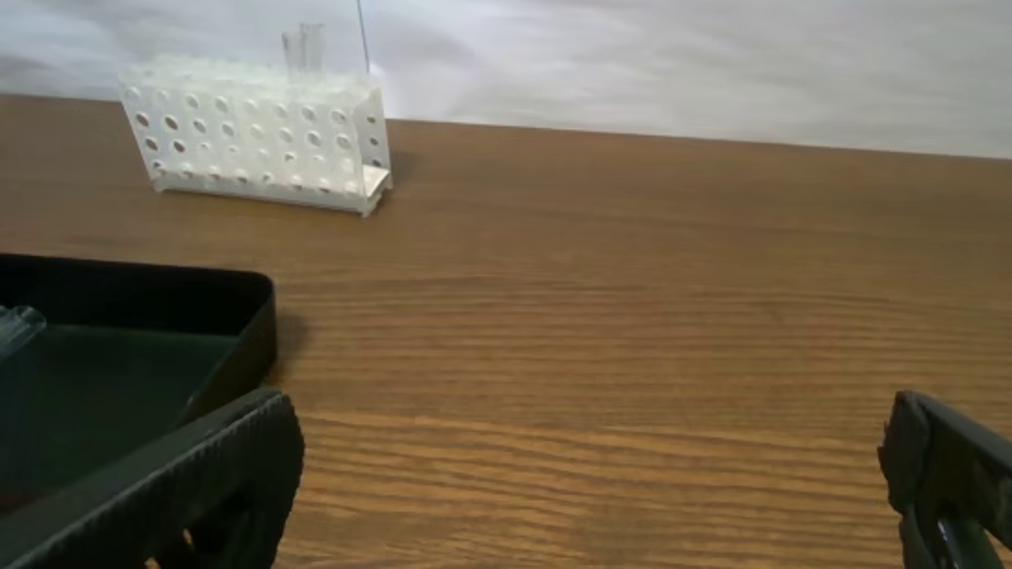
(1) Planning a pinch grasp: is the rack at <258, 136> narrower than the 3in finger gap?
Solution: No.
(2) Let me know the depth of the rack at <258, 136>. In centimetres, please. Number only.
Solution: 44.1
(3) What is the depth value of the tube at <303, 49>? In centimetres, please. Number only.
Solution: 44.6
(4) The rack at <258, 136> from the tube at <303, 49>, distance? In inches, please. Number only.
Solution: 2.8
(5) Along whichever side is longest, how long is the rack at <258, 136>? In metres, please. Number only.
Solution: 0.186
